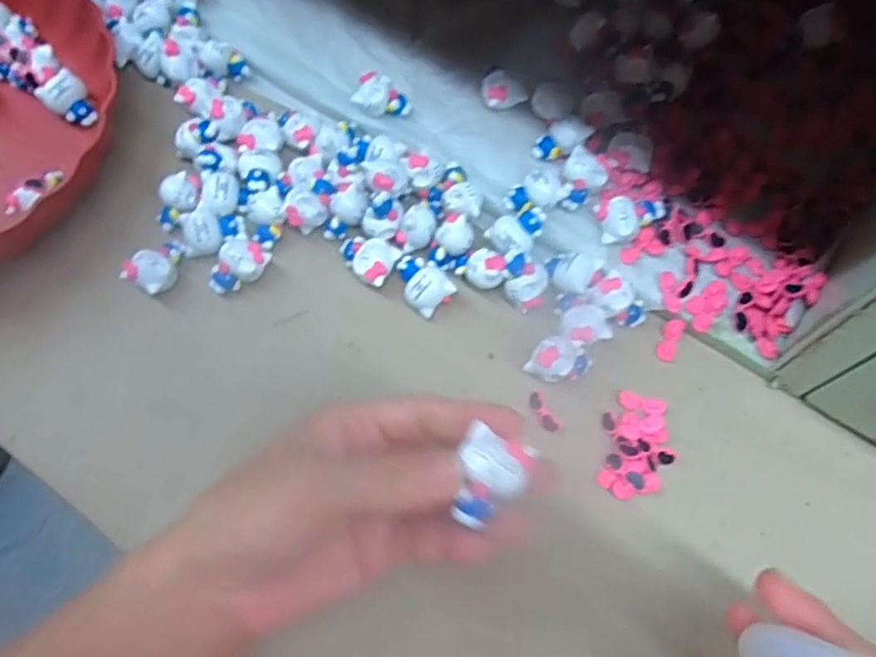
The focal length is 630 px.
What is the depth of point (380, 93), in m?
0.39
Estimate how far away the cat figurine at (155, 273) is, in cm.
36.1
